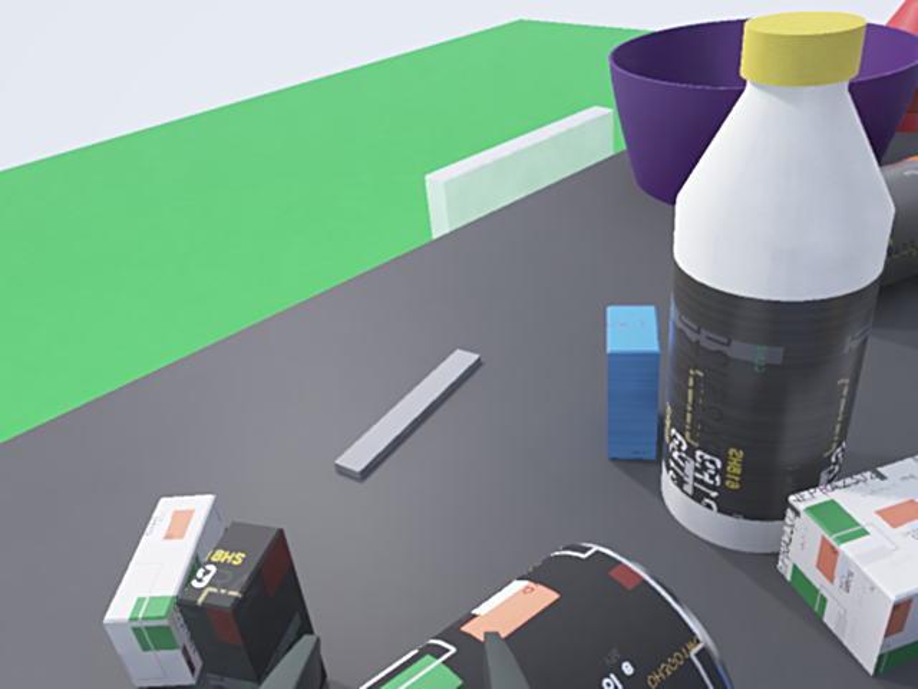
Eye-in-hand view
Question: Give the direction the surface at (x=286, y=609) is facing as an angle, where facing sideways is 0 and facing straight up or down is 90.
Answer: 0 deg

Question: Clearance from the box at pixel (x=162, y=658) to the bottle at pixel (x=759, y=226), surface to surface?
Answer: 16.3 centimetres

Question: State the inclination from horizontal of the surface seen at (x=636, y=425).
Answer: 90 deg

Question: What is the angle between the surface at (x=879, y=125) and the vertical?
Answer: 13 deg

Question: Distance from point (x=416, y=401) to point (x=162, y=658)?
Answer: 15.7 centimetres

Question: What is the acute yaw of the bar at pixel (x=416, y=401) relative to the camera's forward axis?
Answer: 36 deg

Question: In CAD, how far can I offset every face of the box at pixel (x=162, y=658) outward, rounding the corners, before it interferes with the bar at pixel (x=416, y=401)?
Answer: 5.6 centimetres

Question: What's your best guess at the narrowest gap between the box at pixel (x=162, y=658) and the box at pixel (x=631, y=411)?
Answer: 15.0 centimetres

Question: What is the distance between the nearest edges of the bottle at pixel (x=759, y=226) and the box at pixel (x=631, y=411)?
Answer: 0.6 centimetres

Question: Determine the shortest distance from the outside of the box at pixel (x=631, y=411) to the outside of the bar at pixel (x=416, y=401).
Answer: 7.2 centimetres

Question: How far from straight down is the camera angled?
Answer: 58 deg

